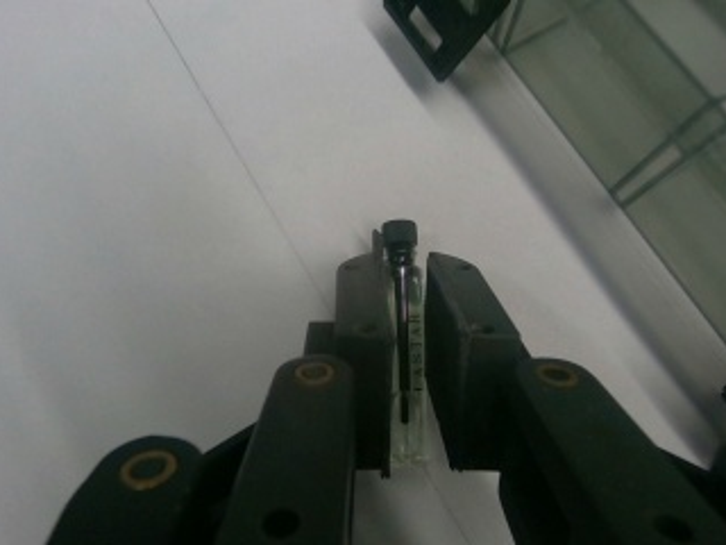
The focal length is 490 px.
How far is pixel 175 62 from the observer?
0.434 ft

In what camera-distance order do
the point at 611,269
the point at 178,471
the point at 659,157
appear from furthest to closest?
the point at 611,269, the point at 659,157, the point at 178,471

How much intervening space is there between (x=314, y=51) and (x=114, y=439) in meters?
0.11

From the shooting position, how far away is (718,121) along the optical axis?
7.8 centimetres

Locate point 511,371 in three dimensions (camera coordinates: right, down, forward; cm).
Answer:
(2.2, 1.4, 7.2)

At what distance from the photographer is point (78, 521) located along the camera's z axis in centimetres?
4.9

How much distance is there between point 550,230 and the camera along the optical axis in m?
0.12

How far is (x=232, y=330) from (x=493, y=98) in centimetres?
8.7

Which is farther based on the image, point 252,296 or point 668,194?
point 252,296

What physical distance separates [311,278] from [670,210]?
0.08 m

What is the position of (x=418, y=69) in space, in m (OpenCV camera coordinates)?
(0.015, -0.053, 0.129)

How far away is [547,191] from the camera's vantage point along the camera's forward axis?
12.0 centimetres

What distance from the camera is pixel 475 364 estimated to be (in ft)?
0.24

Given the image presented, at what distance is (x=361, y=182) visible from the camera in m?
0.12

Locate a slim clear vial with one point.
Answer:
(411, 375)

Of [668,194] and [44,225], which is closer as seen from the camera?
[668,194]

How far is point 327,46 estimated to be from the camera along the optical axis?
13.2cm
